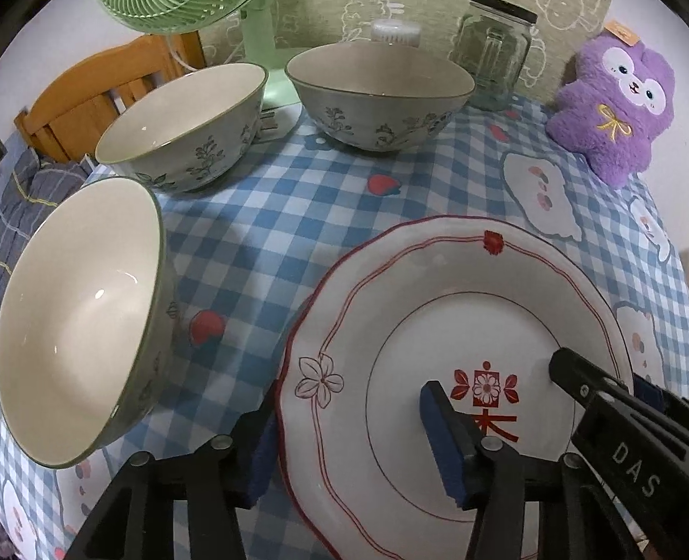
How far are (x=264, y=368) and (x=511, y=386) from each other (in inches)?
4.81

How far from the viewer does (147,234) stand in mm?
95

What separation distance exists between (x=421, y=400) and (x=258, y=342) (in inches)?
3.24

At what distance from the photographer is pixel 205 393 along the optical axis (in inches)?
4.93

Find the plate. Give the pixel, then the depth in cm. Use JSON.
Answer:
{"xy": [446, 340], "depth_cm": 13.0}

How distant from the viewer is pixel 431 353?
127 mm

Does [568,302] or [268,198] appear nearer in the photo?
[568,302]

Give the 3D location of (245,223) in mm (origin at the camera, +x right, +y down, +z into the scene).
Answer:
(-62, -37, 175)

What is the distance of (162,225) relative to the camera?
8.5 cm

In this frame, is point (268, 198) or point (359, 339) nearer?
point (359, 339)

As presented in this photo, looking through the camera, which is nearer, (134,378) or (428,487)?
(134,378)

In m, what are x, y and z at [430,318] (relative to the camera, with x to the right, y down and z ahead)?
(0.041, 0.018, 0.134)

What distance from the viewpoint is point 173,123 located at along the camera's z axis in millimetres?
178

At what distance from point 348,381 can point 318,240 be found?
0.281ft

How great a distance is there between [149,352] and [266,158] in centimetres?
17.7

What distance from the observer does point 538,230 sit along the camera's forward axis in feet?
0.572

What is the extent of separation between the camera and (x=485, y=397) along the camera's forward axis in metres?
0.119

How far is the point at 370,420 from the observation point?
0.112m
